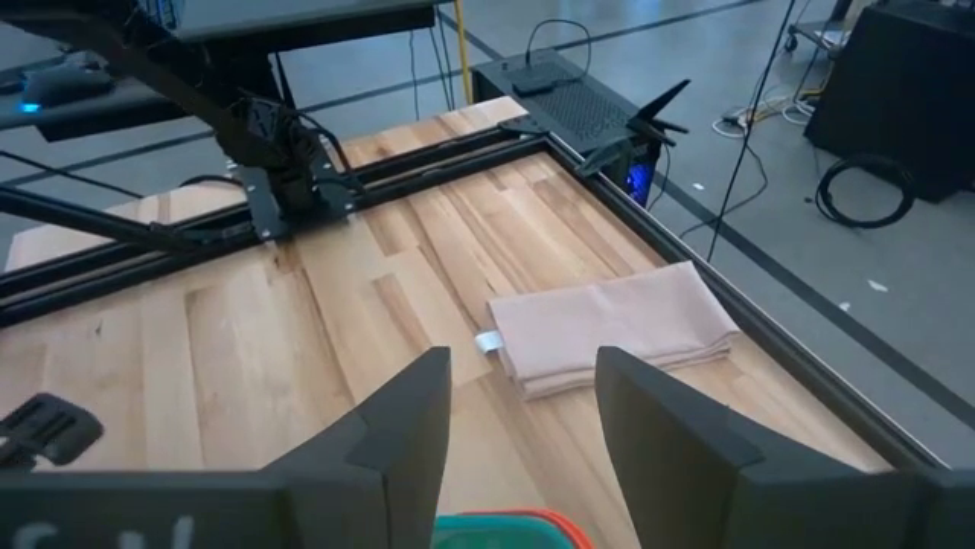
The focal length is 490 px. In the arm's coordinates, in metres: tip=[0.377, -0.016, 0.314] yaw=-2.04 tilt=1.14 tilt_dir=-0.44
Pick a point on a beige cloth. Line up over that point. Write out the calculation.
Beige cloth: at (651, 313)
Where the gripper would land: below the picture
Error right in the picture ≈ 0.145 m
Error up in the picture ≈ 0.276 m
Picture right, in the arm's axes = (cos(yaw), sin(yaw)) = (cos(-2.04), sin(-2.04)) = (-0.452, -0.892)
Picture up, in the arm's axes = (-sin(yaw), cos(yaw)) = (0.892, -0.452)
Move = error right * picture right + error up * picture up = 0.145 * (-0.452, -0.892) + 0.276 * (0.892, -0.452) = (0.181, -0.254) m
Target = tip + move = (0.377, -0.016) + (0.181, -0.254) = (0.558, -0.270) m
Distance to move = sqrt(0.181^2 + (-0.254)^2) = 0.312 m
Already lined up (within 0.02 m)? 0.312 >= 0.02, so no
